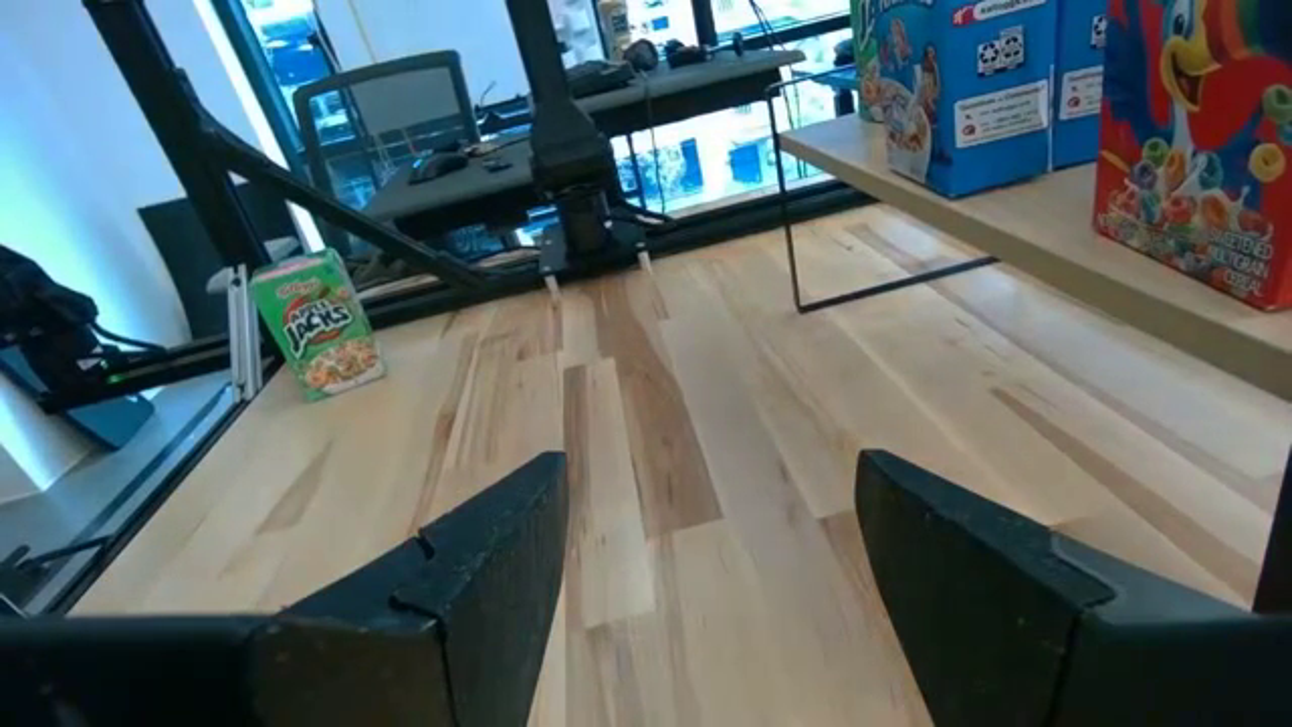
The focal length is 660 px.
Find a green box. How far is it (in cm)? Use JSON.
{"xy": [303, 291], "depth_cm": 56.7}
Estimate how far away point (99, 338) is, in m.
0.753
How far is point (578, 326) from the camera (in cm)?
62.9
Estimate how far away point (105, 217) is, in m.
3.125
